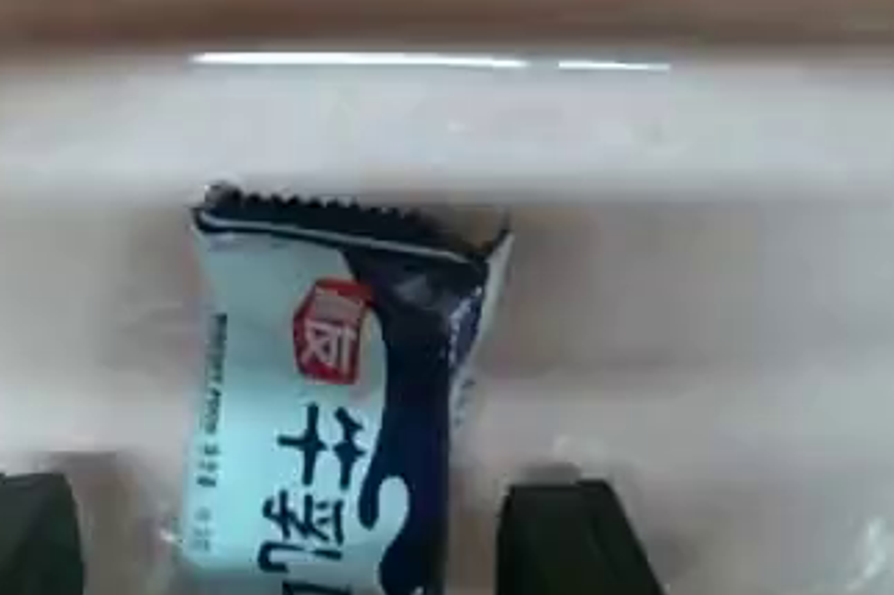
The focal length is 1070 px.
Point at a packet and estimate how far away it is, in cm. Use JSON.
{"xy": [350, 308], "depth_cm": 15.6}
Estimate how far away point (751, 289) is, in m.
0.171
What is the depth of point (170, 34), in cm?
17.1
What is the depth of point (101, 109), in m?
0.174
